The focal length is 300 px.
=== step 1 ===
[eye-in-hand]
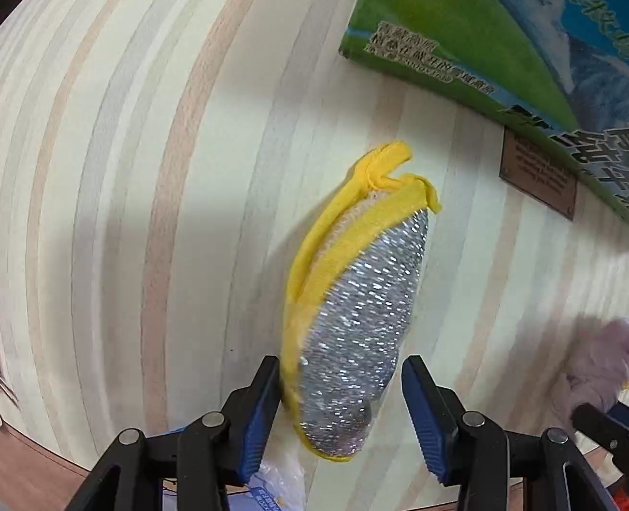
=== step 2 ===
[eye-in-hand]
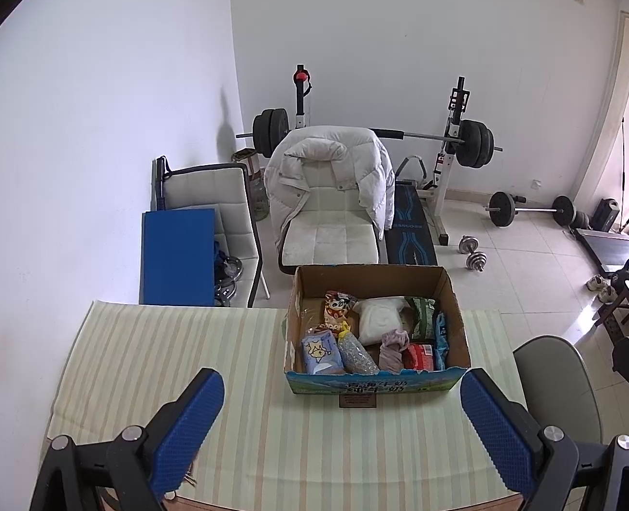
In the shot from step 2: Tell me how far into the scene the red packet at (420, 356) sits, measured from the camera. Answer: 53.7 centimeters
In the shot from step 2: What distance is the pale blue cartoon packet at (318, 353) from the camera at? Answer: 56.4 centimeters
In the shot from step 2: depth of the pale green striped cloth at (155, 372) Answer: 58.1 centimeters
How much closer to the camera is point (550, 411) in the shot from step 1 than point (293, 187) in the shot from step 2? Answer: 124.7 centimeters
